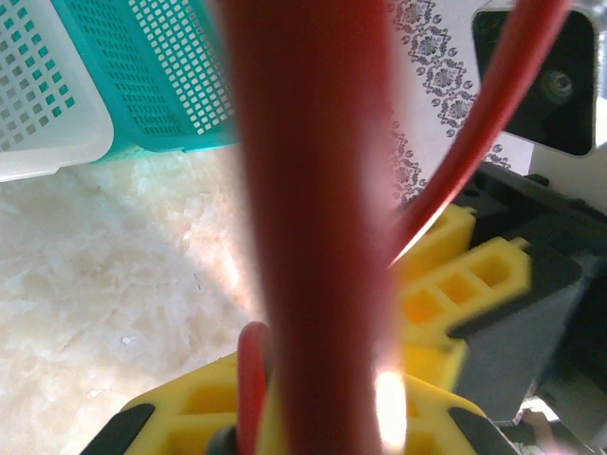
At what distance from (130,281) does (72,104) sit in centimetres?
17.0

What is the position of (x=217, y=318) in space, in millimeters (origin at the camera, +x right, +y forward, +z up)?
(-95, 446, -106)

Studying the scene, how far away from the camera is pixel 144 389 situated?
33.6 centimetres

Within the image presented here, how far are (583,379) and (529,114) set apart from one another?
3.39 inches

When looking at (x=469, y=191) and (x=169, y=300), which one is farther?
(x=169, y=300)

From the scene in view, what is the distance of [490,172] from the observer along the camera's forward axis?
14.3 centimetres

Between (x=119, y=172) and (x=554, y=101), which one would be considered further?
(x=119, y=172)

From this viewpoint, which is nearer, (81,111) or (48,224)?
(81,111)

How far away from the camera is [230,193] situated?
22.56 inches

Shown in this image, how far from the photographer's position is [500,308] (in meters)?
0.096

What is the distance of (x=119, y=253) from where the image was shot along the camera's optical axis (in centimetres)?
36.9

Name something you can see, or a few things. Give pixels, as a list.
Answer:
- cables (313, 237)

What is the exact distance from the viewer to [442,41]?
617 mm

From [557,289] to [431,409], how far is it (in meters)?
0.056

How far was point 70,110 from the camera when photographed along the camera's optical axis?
0.279 m

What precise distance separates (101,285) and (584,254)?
14.01 inches

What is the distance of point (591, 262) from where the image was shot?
101mm

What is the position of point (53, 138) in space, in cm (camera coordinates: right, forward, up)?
(-18.7, 28.3, 7.0)
